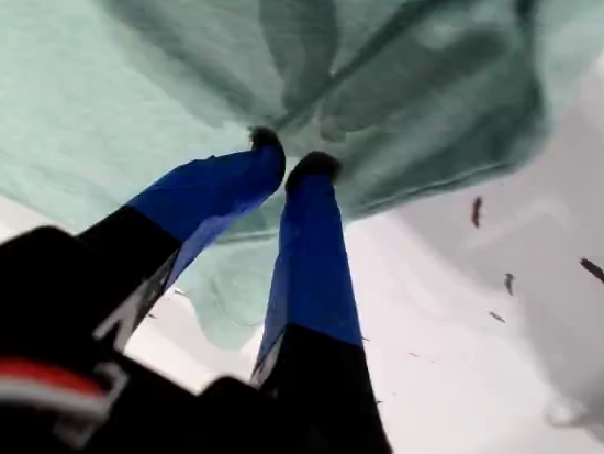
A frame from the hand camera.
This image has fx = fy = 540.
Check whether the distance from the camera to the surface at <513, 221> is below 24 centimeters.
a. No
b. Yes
b
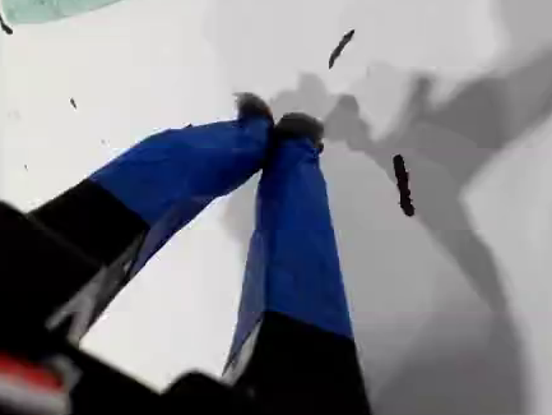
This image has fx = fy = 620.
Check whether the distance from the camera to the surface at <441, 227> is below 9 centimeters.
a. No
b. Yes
a
